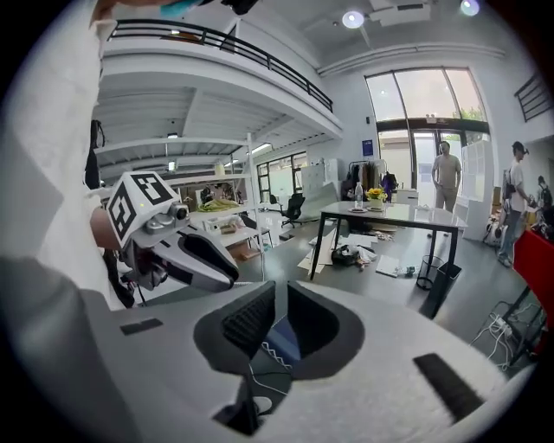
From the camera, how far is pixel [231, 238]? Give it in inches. It's 63.2 inches away.
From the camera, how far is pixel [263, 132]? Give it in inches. It's 123.3 inches away.
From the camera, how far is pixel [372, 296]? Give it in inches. It's 36.2 inches away.
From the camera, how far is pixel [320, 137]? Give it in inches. It's 151.9 inches away.
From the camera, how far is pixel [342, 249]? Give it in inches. It's 62.0 inches away.
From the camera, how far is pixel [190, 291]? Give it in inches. It's 44.7 inches away.
